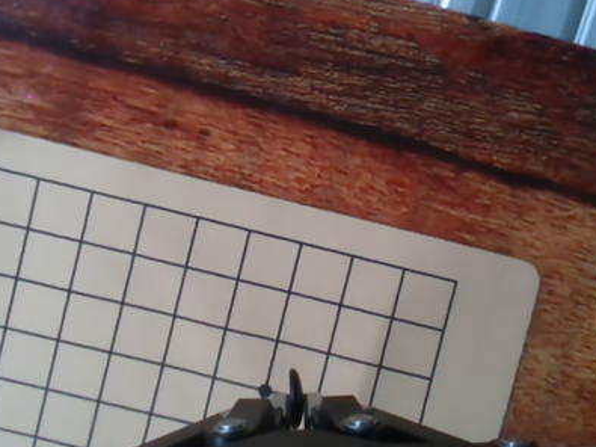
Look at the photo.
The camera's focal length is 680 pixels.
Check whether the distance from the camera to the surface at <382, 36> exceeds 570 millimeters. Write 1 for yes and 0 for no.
0

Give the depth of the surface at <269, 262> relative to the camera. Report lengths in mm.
303 millimeters

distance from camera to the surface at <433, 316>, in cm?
30.3 centimeters

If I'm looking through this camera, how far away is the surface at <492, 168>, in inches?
11.8 inches

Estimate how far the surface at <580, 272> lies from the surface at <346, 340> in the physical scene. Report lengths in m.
0.108 meters

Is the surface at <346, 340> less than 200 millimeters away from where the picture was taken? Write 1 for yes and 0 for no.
0

